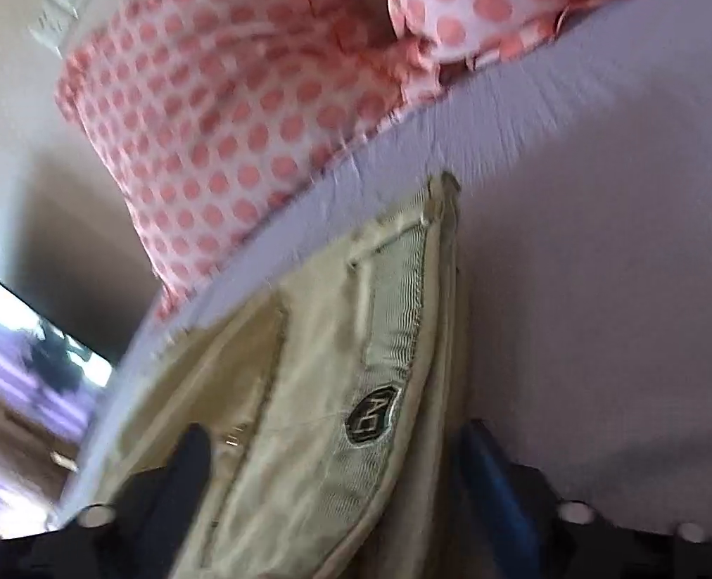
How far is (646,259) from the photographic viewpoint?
0.117 metres

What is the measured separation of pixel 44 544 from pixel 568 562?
3.98 inches

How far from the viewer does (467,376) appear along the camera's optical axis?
14.5 cm

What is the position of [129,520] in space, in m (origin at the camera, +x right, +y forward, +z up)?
(-0.045, 0.070, -0.046)

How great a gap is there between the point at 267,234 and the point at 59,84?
1.740 ft

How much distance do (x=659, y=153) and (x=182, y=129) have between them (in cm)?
48.8

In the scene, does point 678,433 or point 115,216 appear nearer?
point 678,433

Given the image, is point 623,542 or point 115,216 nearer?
point 623,542

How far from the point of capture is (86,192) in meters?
0.756

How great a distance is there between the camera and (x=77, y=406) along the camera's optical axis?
118.7cm

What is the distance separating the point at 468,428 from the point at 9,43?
895mm

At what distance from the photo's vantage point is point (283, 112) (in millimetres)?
414

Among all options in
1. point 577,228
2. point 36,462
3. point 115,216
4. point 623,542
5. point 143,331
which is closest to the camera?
point 623,542

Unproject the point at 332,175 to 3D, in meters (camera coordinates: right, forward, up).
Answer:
(-0.022, 0.410, 0.110)

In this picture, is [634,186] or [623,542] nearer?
[623,542]

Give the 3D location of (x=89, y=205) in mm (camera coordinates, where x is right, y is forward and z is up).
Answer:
(-560, 782, 188)

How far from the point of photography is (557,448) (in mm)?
105

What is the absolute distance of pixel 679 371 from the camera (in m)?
0.090

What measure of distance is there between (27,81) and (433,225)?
828 millimetres

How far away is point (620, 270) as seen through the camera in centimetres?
12.3

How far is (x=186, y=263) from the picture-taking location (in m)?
0.529

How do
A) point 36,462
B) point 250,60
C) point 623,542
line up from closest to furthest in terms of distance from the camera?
point 623,542
point 250,60
point 36,462

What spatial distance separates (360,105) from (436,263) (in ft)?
0.958
